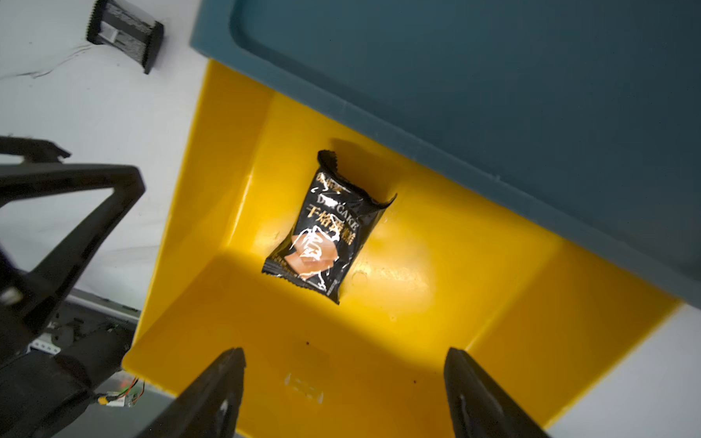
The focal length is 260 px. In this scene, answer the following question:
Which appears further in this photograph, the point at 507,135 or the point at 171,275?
the point at 171,275

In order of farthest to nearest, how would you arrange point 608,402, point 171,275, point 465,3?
point 608,402 > point 171,275 > point 465,3

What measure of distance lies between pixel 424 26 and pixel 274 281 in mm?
181

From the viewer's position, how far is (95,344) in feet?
1.058

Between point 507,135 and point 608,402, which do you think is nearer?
point 507,135

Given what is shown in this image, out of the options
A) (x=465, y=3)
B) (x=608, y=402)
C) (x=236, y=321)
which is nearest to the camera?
(x=465, y=3)

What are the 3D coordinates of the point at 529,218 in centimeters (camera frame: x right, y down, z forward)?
(5.7, 0.0, 8.5)

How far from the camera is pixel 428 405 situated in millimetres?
196

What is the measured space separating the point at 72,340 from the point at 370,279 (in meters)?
0.423

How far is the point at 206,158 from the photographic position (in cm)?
12.1

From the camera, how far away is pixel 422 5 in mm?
77

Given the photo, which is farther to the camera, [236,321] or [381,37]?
[236,321]

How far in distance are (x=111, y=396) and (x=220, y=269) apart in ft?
1.189

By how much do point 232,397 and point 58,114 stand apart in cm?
44.1

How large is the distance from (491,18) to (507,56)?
0.011 meters

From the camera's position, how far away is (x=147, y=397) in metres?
0.395

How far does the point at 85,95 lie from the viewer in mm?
315

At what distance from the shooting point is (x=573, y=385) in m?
0.118

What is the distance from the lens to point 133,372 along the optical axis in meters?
0.135

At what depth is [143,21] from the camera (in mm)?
293

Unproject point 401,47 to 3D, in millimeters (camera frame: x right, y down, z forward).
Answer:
(15, -49, 79)

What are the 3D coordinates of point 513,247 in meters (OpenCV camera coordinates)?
(0.103, 0.016, 0.168)

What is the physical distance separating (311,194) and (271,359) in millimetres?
108
